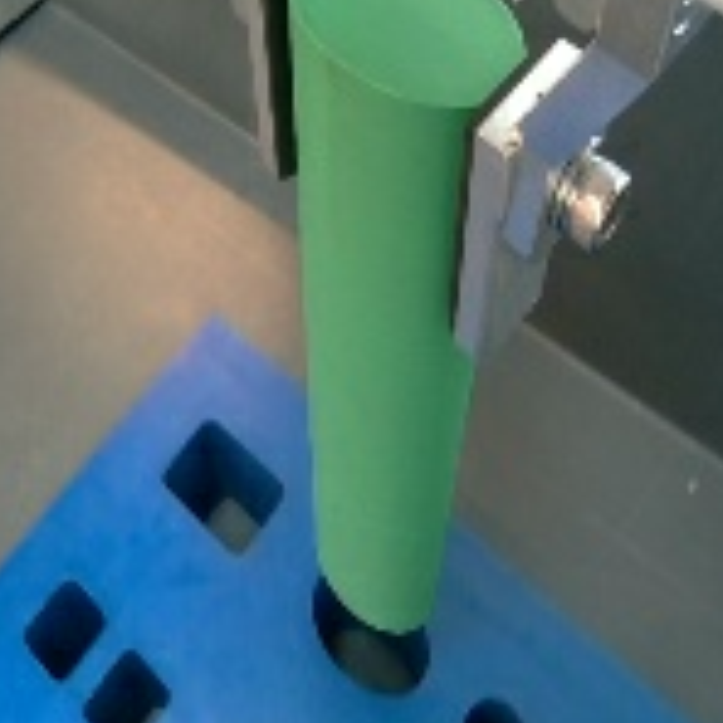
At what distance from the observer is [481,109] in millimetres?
118

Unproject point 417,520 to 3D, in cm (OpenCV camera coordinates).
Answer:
(1.4, 2.9, 18.9)

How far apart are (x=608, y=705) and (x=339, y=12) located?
205mm

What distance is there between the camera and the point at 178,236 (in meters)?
0.421

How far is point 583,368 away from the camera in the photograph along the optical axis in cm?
38.1

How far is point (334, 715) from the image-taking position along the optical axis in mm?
255

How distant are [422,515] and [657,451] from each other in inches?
8.32

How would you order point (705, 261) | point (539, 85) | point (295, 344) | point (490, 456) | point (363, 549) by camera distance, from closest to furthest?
point (539, 85)
point (363, 549)
point (705, 261)
point (490, 456)
point (295, 344)

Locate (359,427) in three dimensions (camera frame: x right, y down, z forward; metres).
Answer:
(-0.001, 0.011, 0.166)

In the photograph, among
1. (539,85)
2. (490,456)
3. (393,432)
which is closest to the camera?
(539,85)

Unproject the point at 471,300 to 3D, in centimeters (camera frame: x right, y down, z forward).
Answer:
(1.9, -0.8, 13.3)

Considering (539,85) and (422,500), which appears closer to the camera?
(539,85)

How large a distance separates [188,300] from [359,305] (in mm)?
272

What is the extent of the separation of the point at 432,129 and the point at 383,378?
47 millimetres

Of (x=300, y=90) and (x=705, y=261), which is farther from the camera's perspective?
(x=705, y=261)

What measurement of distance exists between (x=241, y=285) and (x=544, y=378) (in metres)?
0.161

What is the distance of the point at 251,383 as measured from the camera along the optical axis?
12.42 inches

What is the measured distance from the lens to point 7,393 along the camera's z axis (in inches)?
14.75

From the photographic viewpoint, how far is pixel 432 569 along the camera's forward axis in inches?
8.34

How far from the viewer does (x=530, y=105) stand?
11.2cm

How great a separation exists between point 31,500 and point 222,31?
0.218 metres

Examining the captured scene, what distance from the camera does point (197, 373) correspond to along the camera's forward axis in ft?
1.042

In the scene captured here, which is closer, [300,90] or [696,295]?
[300,90]
